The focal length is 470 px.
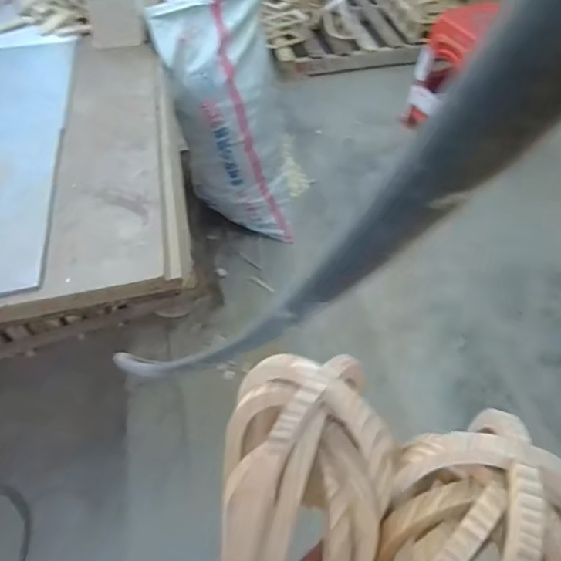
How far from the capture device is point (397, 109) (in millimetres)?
1997

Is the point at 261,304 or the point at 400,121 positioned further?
the point at 400,121

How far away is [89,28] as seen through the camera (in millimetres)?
1158

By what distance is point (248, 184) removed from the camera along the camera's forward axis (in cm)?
150.1

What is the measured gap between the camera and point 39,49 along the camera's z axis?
3.612 feet

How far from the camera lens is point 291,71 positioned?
7.530 ft

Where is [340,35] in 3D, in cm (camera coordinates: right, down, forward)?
(32.7, -132.4, 238.9)

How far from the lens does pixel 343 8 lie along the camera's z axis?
2.342 m

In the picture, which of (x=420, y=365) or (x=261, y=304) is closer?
(x=420, y=365)

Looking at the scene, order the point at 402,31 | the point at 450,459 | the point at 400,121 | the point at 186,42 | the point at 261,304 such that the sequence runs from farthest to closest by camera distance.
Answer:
the point at 402,31 > the point at 400,121 > the point at 261,304 > the point at 186,42 > the point at 450,459

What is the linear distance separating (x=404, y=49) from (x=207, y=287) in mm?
1676

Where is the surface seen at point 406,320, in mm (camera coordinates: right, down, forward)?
(396, 121, 1493)

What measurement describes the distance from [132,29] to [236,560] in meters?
1.180

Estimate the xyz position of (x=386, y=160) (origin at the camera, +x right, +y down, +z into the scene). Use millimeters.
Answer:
(476, -539, 2034)

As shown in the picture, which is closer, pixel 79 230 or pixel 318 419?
pixel 318 419

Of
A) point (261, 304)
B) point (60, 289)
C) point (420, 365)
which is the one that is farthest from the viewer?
point (261, 304)

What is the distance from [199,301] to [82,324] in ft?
1.177

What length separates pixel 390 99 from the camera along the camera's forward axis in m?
2.022

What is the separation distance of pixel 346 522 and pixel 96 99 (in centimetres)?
98.8

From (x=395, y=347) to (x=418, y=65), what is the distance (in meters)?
1.199

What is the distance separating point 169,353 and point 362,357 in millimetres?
591

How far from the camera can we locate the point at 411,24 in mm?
2319

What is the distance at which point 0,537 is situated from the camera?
4.143 ft
